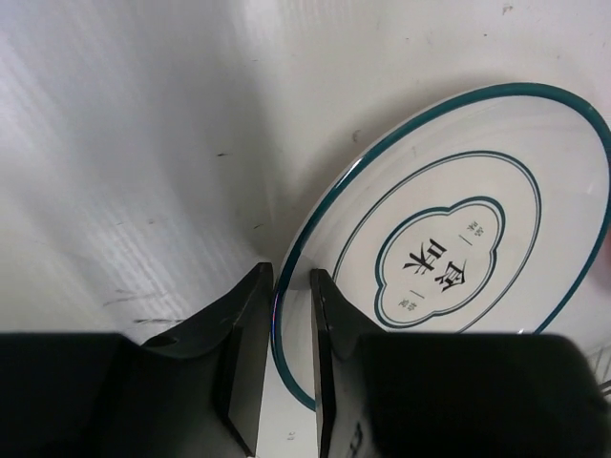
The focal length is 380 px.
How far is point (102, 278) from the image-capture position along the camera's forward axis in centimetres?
13.6

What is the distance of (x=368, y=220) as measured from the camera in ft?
0.511

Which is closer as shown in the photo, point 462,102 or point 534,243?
point 462,102

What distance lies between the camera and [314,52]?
11.7 cm

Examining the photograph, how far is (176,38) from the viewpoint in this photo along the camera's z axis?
10.4 centimetres

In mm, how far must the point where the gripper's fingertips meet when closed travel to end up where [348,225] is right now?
31

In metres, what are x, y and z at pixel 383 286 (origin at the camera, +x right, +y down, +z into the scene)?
(0.037, 0.026, 0.178)

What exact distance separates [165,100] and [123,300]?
78 millimetres

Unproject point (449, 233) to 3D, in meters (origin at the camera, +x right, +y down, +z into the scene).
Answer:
(0.066, 0.000, 0.172)

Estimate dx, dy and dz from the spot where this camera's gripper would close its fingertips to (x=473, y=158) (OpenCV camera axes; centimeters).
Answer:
(7.5, -4.7, 0.4)

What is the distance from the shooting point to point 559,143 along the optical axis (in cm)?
16.2

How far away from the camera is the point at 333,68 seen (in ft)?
0.397

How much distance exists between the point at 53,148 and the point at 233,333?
0.080 metres

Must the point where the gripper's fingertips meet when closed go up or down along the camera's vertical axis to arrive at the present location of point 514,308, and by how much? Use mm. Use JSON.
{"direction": "down", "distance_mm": 29}

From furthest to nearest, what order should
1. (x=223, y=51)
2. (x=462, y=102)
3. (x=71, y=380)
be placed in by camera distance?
(x=462, y=102)
(x=223, y=51)
(x=71, y=380)

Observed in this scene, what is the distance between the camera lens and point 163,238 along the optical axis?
13.5 cm

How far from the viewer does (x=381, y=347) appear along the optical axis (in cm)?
3.5

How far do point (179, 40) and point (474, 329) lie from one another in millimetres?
208

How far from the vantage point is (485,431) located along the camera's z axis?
0.097 ft

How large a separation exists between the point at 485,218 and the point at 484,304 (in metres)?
0.062

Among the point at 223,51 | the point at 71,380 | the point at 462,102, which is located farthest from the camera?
the point at 462,102

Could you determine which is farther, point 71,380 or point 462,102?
point 462,102

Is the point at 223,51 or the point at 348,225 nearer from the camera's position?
the point at 223,51

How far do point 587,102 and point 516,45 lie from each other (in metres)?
0.048

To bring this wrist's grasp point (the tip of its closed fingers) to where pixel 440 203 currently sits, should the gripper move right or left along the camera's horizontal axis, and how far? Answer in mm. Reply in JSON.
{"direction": "right", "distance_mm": 64}

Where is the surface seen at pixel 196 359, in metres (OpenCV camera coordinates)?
(-0.012, 0.014, 0.042)

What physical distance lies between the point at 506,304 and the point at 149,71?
0.214 m
